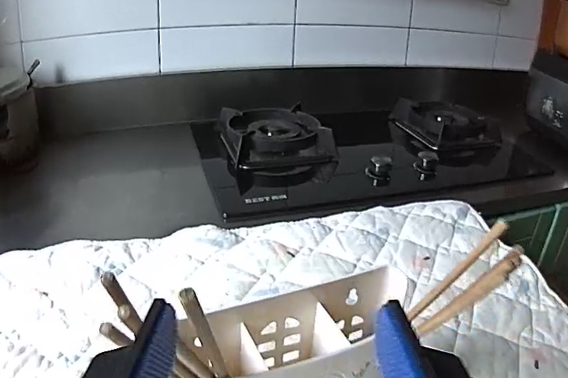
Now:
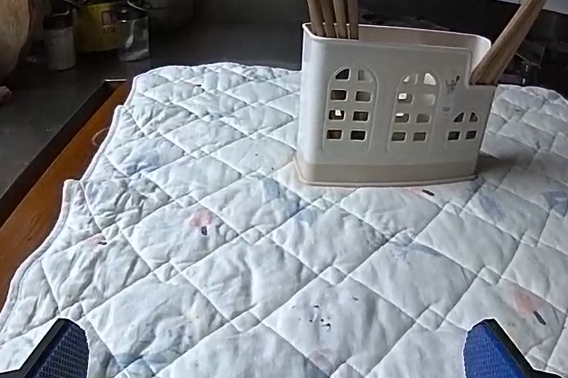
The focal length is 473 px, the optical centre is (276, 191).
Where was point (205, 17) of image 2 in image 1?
[55, 135]
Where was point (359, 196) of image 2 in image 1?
out of view
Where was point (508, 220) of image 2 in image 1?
out of view
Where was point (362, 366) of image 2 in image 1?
out of view
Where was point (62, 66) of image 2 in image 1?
out of view
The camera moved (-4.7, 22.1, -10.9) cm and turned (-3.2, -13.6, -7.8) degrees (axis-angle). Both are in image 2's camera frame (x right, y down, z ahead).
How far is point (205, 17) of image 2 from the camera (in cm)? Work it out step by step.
Same point in image 1: (55, 135)
Lens distortion: too large to triangulate
Estimated depth ≈ 121.1 cm
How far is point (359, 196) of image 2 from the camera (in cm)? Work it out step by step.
Same point in image 1: out of view, so can't triangulate
Estimated depth ≈ 43.3 cm
